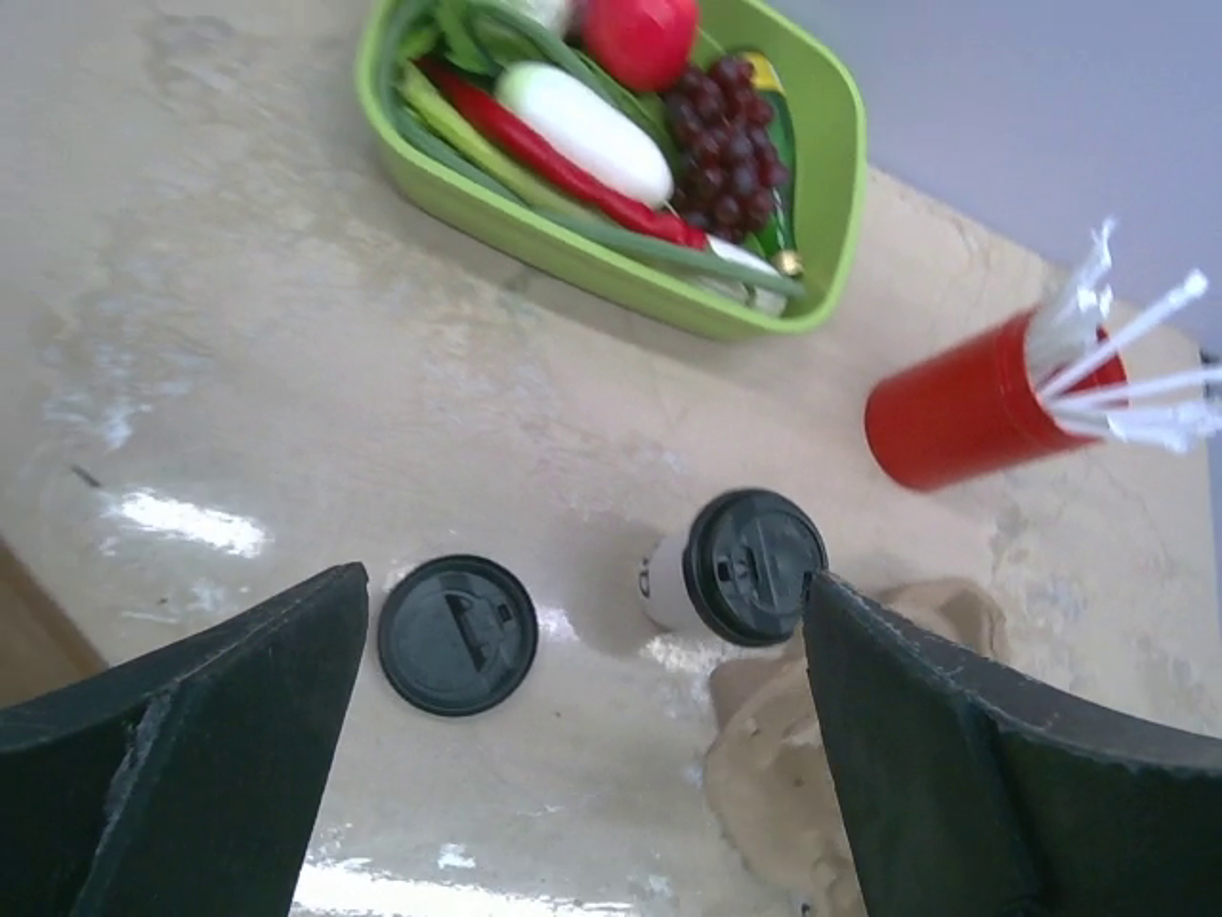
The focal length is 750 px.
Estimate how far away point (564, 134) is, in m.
0.480
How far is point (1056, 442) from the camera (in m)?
0.494
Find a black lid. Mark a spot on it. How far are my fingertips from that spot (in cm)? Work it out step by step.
Where the fingertips would meet: at (582, 587), depth: about 14.8 cm
Black lid: at (455, 625), depth: about 44.2 cm
Forward = object depth - fingertip depth = 44.2 - 14.8 = 29.4 cm
Right of the fingertips: about -9.2 cm
Down from the fingertips: about 7.1 cm
Straight-line distance = sqrt(forward^2 + right^2 + down^2) = sqrt(29.4^2 + (-9.2)^2 + 7.1^2) = 31.6 cm
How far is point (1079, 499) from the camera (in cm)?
70.3
